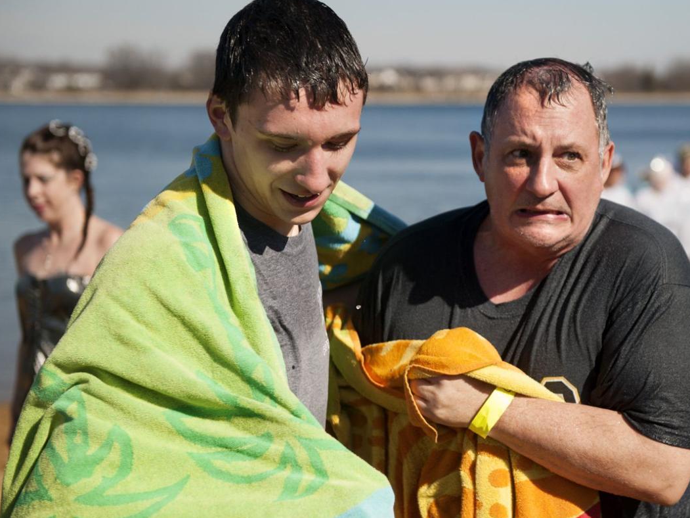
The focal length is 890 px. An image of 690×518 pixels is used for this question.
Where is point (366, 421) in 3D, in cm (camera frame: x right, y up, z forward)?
(6, -50, 272)

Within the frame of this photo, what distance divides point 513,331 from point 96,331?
113cm

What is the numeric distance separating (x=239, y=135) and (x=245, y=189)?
0.52ft

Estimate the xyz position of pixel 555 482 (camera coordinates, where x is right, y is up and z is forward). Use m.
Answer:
(0.55, -0.59, 2.33)

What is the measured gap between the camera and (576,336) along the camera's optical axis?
7.73 ft

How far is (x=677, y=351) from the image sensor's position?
2.24 m

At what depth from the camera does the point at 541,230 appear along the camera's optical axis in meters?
2.39

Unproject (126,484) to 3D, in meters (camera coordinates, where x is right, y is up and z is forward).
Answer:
(-0.49, -0.51, 2.00)

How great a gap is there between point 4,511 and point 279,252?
92 centimetres

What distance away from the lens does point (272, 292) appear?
2.31 metres

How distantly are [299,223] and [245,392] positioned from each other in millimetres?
449

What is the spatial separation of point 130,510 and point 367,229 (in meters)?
1.26

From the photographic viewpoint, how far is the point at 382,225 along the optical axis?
9.58 ft

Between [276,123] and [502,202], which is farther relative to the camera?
[502,202]

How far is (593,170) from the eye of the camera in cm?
240

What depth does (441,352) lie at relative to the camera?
7.78ft

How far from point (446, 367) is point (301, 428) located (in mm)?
470

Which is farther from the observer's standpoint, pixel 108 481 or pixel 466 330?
pixel 466 330

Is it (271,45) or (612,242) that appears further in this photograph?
(612,242)

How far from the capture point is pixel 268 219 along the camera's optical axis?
228 cm

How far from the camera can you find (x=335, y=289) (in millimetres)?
2965
